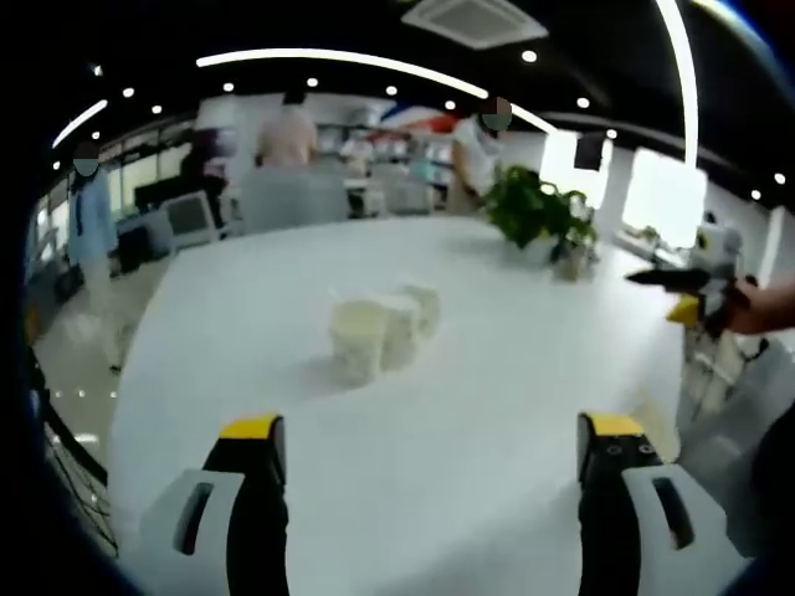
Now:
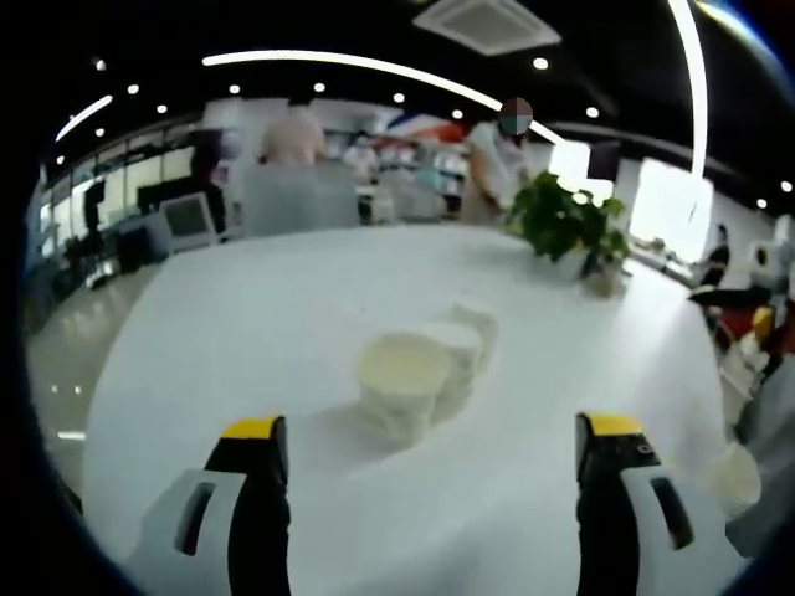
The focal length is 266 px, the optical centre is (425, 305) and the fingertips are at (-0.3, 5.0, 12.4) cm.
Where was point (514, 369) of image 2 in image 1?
[467, 337]
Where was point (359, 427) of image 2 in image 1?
[330, 372]
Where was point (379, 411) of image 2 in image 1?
[342, 352]
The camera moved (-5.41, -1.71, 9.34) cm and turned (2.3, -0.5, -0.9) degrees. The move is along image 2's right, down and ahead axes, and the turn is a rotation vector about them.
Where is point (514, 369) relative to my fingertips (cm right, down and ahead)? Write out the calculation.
Same point in image 1: (467, 337)
Lens distortion: too large to triangulate
Depth by eye ≈ 33.2 cm
Right of the camera ≈ 11.9 cm
Down from the camera ≈ 8.4 cm
From the fingertips = (right, down, depth) − fingertips = (11.9, 8.4, 33.2) − (-0.3, 5.0, 12.4) = (12.2, 3.4, 20.8) cm
Between the fingers? no
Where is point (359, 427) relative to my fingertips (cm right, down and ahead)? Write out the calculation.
Same point in image 1: (330, 372)
Lens distortion: too large to triangulate
Depth by eye ≈ 22.6 cm
Right of the camera ≈ -6.2 cm
Down from the camera ≈ 11.5 cm
From the fingertips = (right, down, depth) − fingertips = (-6.2, 11.5, 22.6) − (-0.3, 5.0, 12.4) = (-5.9, 6.5, 10.2) cm
Between the fingers? no
